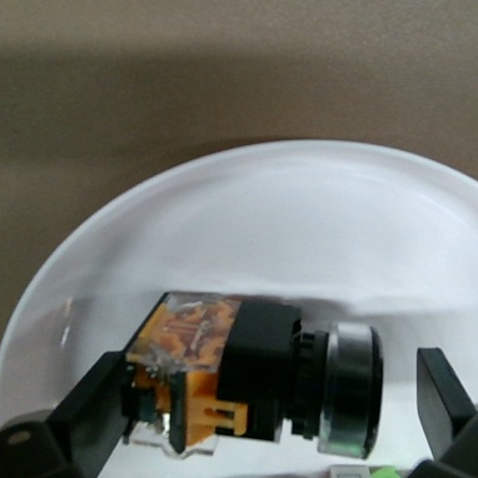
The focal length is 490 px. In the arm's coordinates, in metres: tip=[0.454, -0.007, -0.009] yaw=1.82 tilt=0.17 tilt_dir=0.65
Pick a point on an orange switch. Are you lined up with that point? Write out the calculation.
Orange switch: pixel (253, 372)
Going straight down, the gripper lands at: (273, 358)
Offset right in the image: about -0.005 m
Offset up in the image: about 0.025 m, after correcting for the viewing angle (in raw pixels, the point is below the landing spot)
Image right, in the arm's axes = (cos(yaw), sin(yaw)) = (cos(1.82), sin(1.82)) = (-0.247, 0.969)
Image up, in the arm's axes = (-sin(yaw), cos(yaw)) = (-0.969, -0.247)
Move = offset right * image right + offset up * image up = -0.005 * (-0.247, 0.969) + 0.025 * (-0.969, -0.247) = (-0.023, -0.011) m
Target = tip + move = (0.454, -0.007) + (-0.023, -0.011) = (0.431, -0.018) m
Distance to move = sqrt((-0.023)^2 + (-0.011)^2) = 0.025 m
Lined up (within 0.02 m)? 0.025 >= 0.02, so no
